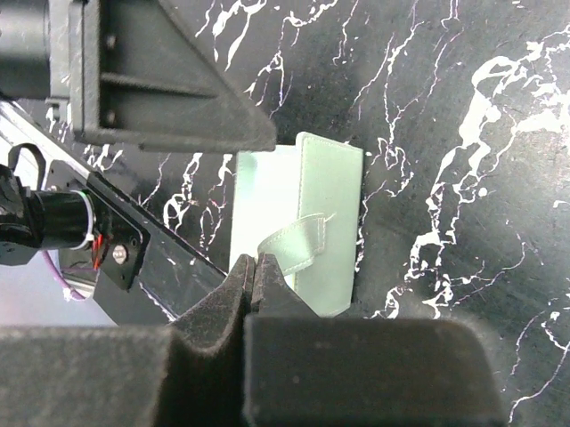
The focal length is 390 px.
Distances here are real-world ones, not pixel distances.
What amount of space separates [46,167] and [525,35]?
0.512 m

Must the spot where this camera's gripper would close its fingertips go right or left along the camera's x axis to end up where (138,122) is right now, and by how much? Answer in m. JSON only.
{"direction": "left", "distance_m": 0.052}

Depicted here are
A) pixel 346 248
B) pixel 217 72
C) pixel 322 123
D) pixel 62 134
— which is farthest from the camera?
pixel 62 134

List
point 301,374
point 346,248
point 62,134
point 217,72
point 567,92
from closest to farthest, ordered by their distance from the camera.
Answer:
1. point 301,374
2. point 217,72
3. point 567,92
4. point 346,248
5. point 62,134

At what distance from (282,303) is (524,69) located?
199 mm

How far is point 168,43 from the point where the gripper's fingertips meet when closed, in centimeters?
10.1

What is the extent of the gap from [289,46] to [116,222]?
0.250 metres

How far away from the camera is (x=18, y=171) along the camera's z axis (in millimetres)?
521

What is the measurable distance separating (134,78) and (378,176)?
0.516 ft

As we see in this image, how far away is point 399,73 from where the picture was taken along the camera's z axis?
24.3cm

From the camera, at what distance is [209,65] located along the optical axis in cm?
17.0

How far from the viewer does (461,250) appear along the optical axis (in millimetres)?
225

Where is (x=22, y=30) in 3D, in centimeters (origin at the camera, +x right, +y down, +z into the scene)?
(-11.8, -8.3, 17.1)

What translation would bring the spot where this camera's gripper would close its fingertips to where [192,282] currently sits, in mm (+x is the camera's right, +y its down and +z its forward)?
(-72, 43, 199)

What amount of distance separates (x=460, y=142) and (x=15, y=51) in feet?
0.763

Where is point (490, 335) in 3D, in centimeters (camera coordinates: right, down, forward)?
(11.5, 6.9, 21.7)

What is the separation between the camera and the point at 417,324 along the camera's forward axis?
33 mm

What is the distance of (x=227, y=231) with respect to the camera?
319mm

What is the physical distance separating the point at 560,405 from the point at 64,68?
0.955 feet

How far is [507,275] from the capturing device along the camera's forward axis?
21.2 centimetres

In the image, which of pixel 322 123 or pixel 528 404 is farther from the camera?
pixel 322 123

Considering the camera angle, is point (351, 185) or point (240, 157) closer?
point (240, 157)

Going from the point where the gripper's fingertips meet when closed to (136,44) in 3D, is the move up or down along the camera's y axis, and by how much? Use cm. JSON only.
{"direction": "up", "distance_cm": 9.0}

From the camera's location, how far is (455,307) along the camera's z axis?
22.7 centimetres

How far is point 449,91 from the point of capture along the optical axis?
0.747 feet

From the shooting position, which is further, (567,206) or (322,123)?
(322,123)

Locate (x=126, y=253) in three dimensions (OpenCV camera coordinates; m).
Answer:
(-0.161, 0.041, 0.386)
